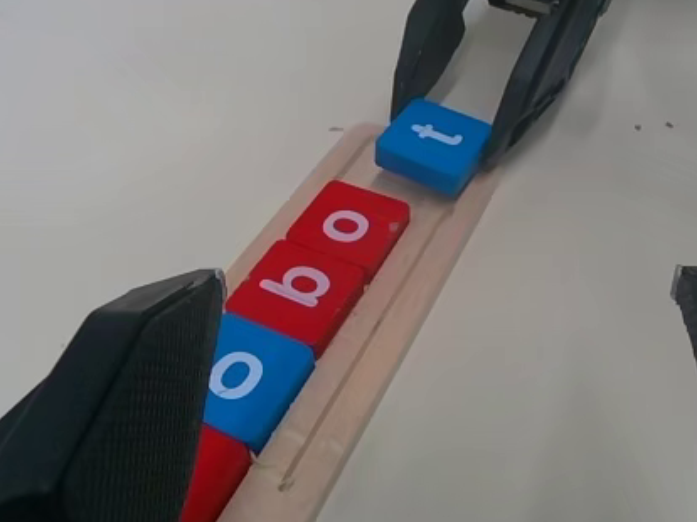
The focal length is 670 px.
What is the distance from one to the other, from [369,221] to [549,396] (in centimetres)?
7.7

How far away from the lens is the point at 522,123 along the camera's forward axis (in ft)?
0.727

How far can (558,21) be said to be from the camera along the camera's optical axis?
0.720 feet

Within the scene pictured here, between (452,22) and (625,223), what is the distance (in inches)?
3.91

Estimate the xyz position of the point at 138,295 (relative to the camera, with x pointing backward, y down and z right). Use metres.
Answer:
(-0.089, 0.004, -0.027)

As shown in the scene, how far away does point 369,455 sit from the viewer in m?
0.169

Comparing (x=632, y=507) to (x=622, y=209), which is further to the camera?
(x=622, y=209)

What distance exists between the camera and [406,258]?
0.207 metres

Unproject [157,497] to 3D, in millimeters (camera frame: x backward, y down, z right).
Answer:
(-79, 27, -22)

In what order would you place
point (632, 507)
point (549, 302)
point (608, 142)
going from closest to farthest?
1. point (632, 507)
2. point (549, 302)
3. point (608, 142)

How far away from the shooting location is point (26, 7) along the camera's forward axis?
341 millimetres

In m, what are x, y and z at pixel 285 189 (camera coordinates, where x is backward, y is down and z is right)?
(-0.237, -0.025, -0.022)

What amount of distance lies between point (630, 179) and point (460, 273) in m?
0.076

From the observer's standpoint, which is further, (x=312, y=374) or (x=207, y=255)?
(x=207, y=255)

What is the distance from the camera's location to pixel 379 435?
0.173 metres

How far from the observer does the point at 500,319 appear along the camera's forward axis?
19.4cm

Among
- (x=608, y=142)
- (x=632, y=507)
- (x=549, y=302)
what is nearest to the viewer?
(x=632, y=507)

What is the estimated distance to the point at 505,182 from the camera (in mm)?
230

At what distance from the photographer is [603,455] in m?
0.164

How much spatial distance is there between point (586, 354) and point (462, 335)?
0.035 m

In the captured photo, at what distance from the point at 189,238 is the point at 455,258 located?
0.089 m

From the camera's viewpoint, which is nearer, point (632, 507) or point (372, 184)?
point (632, 507)

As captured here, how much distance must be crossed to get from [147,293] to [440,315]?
4.71 inches
